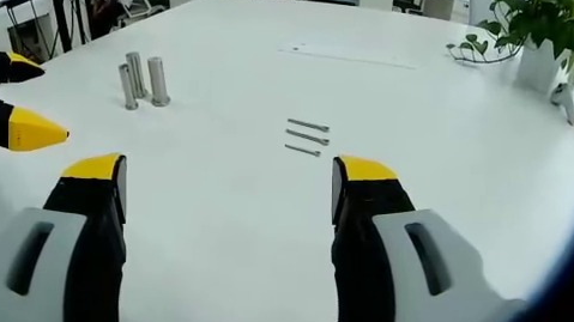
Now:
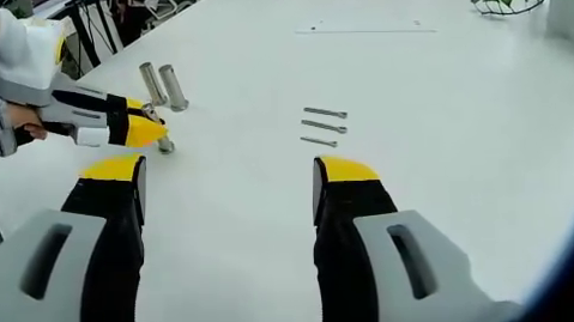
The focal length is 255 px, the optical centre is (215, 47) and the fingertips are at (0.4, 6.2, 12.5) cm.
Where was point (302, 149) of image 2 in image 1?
[285, 156]
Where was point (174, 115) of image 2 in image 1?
[154, 110]
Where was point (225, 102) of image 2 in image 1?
[208, 104]
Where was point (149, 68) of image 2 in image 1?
[135, 58]
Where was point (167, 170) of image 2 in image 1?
[146, 165]
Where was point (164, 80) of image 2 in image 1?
[150, 73]
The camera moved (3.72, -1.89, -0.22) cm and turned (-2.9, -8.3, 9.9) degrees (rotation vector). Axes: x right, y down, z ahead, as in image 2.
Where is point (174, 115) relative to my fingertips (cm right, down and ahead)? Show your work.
In image 1: (154, 110)
Lens distortion: small
Corrected for the turn = (154, 110) rotated by (2.9, 8.3, -9.9) degrees = (202, 101)
Shift in x = 202 − 174 = 28 px
Pixels from centre = 202 − 215 = -13 px
Depth = (focal length × move right − pixels from centre × move ahead) / shift = (255 × 3.72 − (-13) × (-0.22)) / 28 = (948.6 − 2.86) / 28 = 945.74 / 28 = 33.8 cm
Right of the camera ≈ -5.6 cm
Down from the camera ≈ 9.4 cm
From the fingertips = (right, down, depth) − fingertips = (-5.6, 9.4, 33.8) − (0.4, 6.2, 12.5) = (-6.0, 3.2, 21.3) cm
Would the fingertips close on that exact spot? no
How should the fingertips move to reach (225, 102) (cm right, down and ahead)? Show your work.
In image 1: (208, 104)
Lens distortion: small
Corrected for the turn = (208, 104) rotated by (2.9, 8.3, -9.9) degrees = (254, 88)
Shift in x = 254 − 225 = 29 px
Pixels from centre = 254 − 215 = 39 px
Depth = (focal length × move right − pixels from centre × move ahead) / shift = (255 × 3.72 − 39 × (-0.22)) / 29 = (948.6 − (-8.58)) / 29 = 957.18 / 29 = 33.0 cm
Right of the camera = (x − centre x) × depth / focal length = (225 − 215) × 33.0 / 255 = 1.3 cm
Down from the camera = (y − centre y) × depth / focal length = (102 − 47) × 33.0 / 255 = 7.1 cm
From the fingertips = (right, down, depth) − fingertips = (1.3, 7.1, 33.0) − (0.4, 6.2, 12.5) = (0.9, 0.9, 20.5) cm
Would the fingertips close on that exact spot? no
